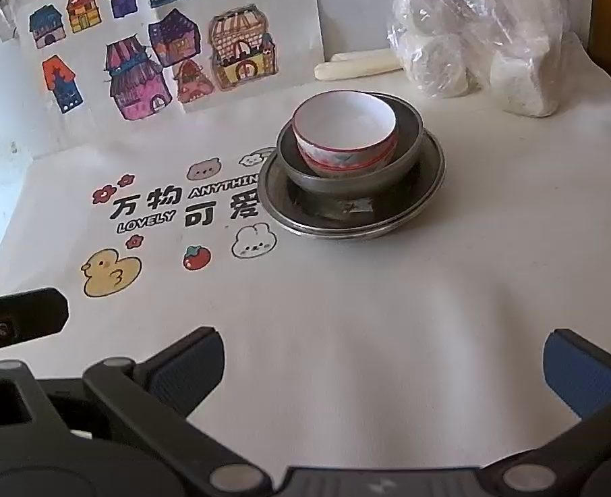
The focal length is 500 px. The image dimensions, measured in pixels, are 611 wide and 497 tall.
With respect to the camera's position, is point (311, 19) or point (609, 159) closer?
point (609, 159)

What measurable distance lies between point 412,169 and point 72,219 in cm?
37.4

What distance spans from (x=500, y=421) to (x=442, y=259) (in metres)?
0.140

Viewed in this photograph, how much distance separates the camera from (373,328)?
35.4cm

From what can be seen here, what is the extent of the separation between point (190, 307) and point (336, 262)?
0.413 feet

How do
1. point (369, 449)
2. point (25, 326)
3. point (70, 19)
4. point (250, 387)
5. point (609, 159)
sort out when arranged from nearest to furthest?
point (25, 326) → point (369, 449) → point (250, 387) → point (609, 159) → point (70, 19)

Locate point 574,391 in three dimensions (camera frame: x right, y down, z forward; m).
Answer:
(0.061, 0.035, 0.102)

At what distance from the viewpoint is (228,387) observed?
347mm

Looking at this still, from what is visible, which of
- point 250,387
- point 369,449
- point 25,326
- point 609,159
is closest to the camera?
point 25,326

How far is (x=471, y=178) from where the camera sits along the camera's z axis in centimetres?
43.3

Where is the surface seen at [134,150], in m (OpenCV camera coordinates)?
(-0.214, -0.115, 0.589)

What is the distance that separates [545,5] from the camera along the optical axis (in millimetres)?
432

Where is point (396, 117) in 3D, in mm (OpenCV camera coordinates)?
(77, -114, 421)

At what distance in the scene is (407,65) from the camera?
51.6cm

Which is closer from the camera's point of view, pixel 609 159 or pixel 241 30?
pixel 609 159

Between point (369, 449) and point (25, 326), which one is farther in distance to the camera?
point (369, 449)

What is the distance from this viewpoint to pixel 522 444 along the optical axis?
267 millimetres

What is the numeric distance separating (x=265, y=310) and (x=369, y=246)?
3.91 inches

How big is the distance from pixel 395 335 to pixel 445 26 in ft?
1.079

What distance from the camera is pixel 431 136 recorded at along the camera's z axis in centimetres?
43.3

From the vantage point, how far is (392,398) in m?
0.314

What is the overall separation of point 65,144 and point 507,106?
567mm

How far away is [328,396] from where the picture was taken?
12.82 inches
